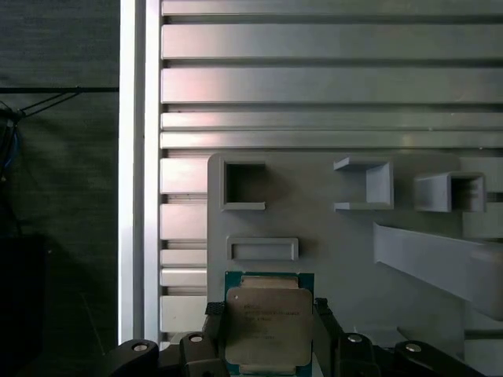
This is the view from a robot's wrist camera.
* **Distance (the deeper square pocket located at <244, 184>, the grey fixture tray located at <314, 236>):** 7 cm.
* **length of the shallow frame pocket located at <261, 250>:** 6 cm.
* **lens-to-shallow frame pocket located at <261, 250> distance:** 25 cm.
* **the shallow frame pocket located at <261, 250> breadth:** 2 cm.
